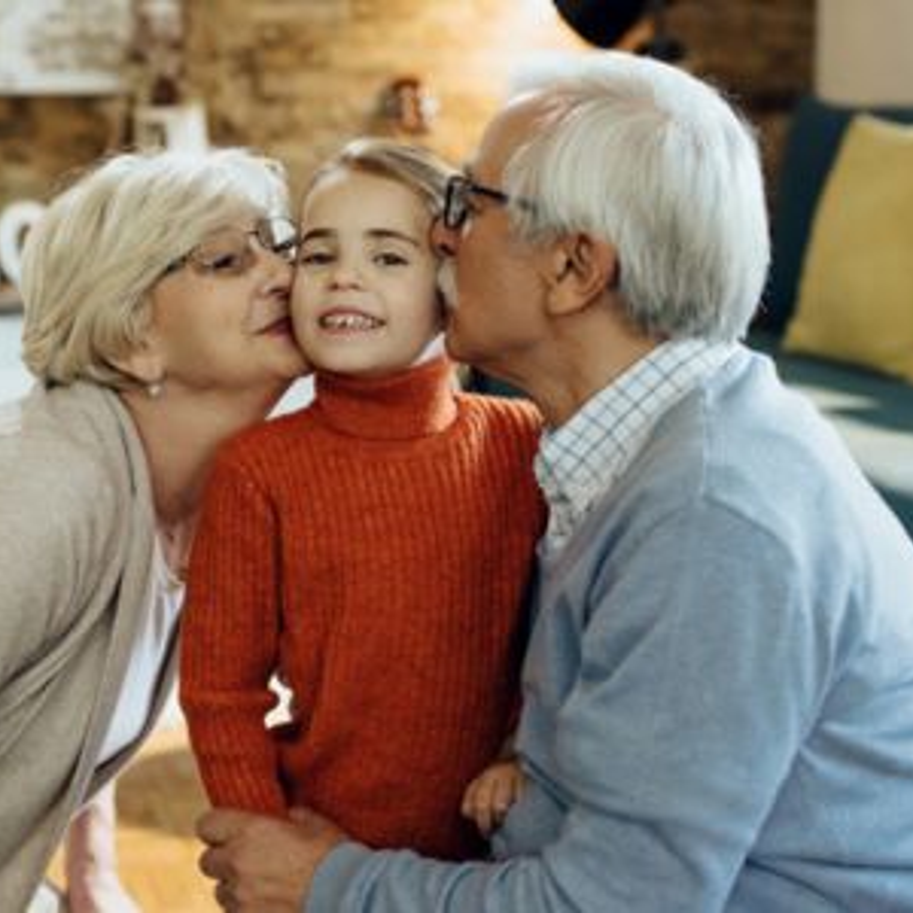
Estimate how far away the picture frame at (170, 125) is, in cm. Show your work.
Opposite edges: (132, 129), (208, 125)
Actual size ~ 17.8 cm
Size in pixels = sqrt((208 - 132)**2 + (129 - 125)**2) = 76 px
Focal length ~ 1830 px
Distance = focal length * actual size / size in pixels = 1830 * 17.8 / 76 = 428.6 cm
